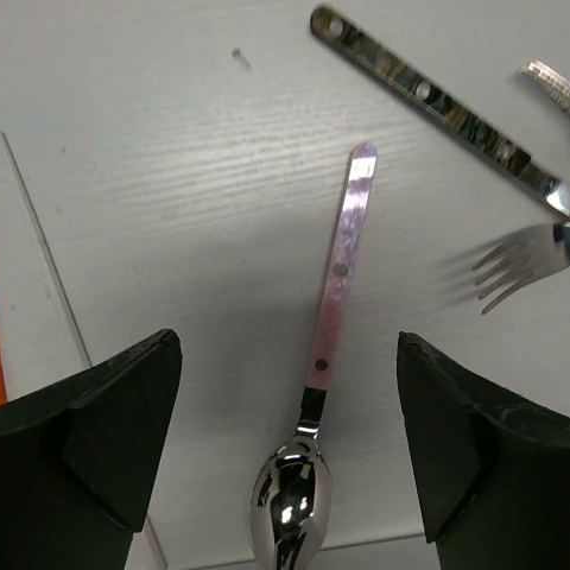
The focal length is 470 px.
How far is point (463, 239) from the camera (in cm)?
22.4
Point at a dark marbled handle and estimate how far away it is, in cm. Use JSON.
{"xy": [331, 29], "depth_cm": 19.9}
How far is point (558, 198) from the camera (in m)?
0.213
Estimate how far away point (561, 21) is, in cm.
20.8
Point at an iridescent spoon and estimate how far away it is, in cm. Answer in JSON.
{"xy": [290, 513], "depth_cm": 22.0}
